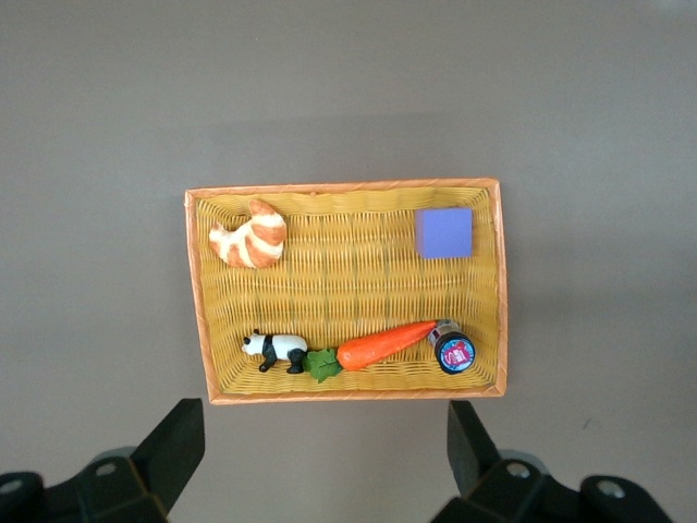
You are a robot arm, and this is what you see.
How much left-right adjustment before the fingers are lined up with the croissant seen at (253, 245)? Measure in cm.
Left by 11.8 cm.
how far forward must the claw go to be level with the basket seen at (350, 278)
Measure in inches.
About 17.2 in.
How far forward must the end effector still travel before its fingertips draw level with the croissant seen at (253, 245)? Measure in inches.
About 15.2 in.
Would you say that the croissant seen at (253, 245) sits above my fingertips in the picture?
Yes.
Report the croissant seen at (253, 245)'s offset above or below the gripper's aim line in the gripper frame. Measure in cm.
Up by 5.5 cm.
